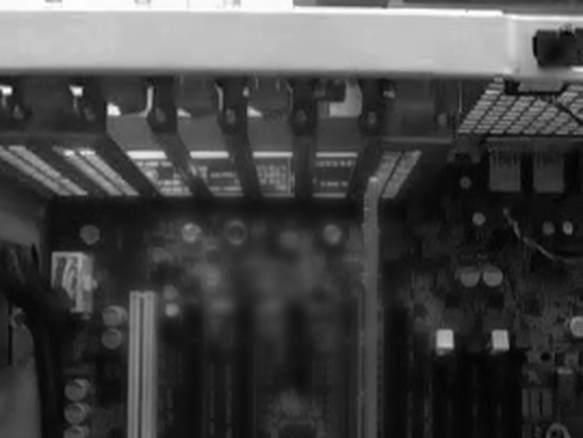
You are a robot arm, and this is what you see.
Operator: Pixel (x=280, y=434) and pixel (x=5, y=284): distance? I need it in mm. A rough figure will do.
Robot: Pixel (x=280, y=434) and pixel (x=5, y=284) are 125 millimeters apart.
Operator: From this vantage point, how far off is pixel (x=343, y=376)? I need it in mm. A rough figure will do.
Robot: Along the camera's viewing axis, pixel (x=343, y=376) is 339 millimeters out.
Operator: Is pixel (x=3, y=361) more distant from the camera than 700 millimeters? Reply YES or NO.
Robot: NO
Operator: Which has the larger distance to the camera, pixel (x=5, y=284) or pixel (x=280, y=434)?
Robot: Comparing pixel (x=280, y=434) and pixel (x=5, y=284), the more distant object is pixel (x=280, y=434).
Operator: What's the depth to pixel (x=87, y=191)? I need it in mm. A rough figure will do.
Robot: The camera sees pixel (x=87, y=191) at a depth of 341 millimeters.
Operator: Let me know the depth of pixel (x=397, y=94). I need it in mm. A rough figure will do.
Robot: Seen from the camera, pixel (x=397, y=94) lies at a depth of 243 millimeters.
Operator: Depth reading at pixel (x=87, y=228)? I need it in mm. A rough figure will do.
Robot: The camera is separated from pixel (x=87, y=228) by 357 millimeters.
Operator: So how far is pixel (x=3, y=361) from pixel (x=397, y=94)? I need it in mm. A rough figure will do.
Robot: distance from pixel (x=3, y=361) to pixel (x=397, y=94) is roughly 170 millimeters
